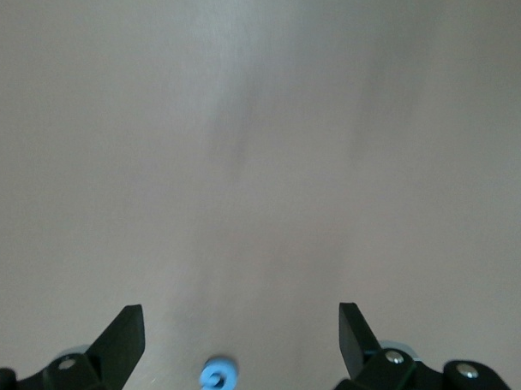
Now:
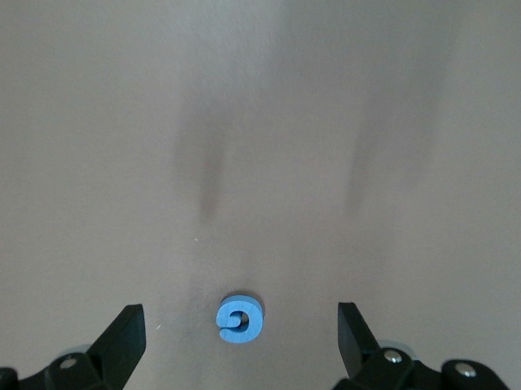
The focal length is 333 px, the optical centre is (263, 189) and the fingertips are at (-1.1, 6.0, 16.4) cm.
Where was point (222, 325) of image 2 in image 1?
[203, 383]
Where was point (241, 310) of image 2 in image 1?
[220, 372]
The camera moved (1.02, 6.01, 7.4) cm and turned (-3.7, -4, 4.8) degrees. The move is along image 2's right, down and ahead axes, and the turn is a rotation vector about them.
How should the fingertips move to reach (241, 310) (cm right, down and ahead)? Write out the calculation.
In image 1: (220, 372)
Lens distortion: small
Corrected for the turn = (220, 372) rotated by (3.7, 4, -4.8) degrees = (258, 346)
Parallax in y = 346 − 310 = 36 px
Pixels from centre = 346 − 189 = 157 px
Depth = (focal length × move down − pixels from centre × move ahead) ÷ parallax = (333 × 6.01 − 157 × 7.4) ÷ 36 = (2001.33 − 1161.8) ÷ 36 = 839.53 ÷ 36 = 23.3 cm
Right of the camera = (x − centre x) × depth ÷ focal length = (241 − 263) × 23.3 ÷ 333 = -1.5 cm
Down from the camera = (y − centre y) × depth ÷ focal length = (310 − 189) × 23.3 ÷ 333 = 8.5 cm
Offset = (right, down, depth) − fingertips = (-1.5, 8.5, 23.3) − (-1.1, 6.0, 16.4) = (-0.4, 2.5, 6.9) cm
Would the fingertips close on that exact spot? no
